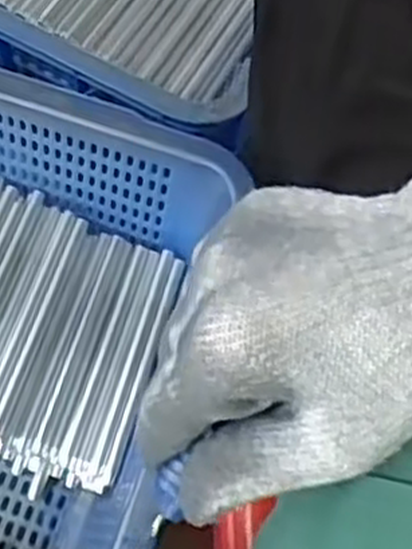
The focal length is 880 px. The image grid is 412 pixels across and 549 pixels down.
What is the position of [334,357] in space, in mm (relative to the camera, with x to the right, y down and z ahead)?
(37, 23, 265)

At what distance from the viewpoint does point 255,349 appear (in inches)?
10.46

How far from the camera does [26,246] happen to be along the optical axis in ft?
1.928

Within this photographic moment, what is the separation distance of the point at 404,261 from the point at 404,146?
220 mm

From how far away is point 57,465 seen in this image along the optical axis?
56.2 centimetres

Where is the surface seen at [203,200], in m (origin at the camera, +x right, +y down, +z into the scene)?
(-0.002, -0.046, 0.540)

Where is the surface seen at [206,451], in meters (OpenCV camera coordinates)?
(-0.001, 0.056, 0.296)

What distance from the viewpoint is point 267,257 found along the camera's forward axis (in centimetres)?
27.9

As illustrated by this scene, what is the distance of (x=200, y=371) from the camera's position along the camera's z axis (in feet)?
0.897

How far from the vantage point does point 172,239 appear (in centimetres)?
58.2

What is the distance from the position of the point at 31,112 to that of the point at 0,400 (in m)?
0.180

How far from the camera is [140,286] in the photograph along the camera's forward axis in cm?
59.0

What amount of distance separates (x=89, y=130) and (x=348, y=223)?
276mm

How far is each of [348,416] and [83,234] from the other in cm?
34.9

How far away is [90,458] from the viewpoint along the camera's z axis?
55.4 cm

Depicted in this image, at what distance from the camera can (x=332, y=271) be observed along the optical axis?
27.1 centimetres

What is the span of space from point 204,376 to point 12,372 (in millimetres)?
318

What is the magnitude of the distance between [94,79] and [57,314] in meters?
0.211
